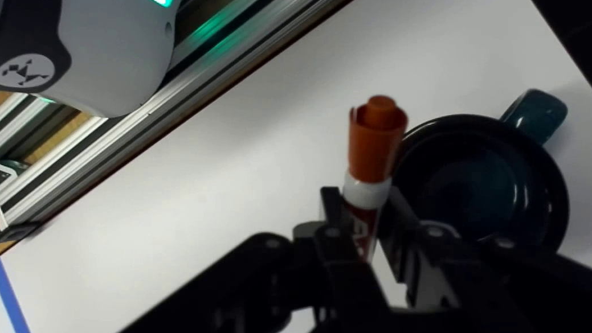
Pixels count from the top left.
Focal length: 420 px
Distance of the spot at column 375, row 126 from the lens? (in centimeters) Roughly is fine. Spell it out.
Thirteen centimetres

Would you say the spot at column 150, row 243 or the spot at column 543, row 258 is farther from the camera?
The spot at column 150, row 243

Not the pixel distance, the real one: how far is the spot at column 150, row 243 from the spot at column 543, row 258? (in centimeters) Roughly is fine. Spell it out.
Thirty-eight centimetres

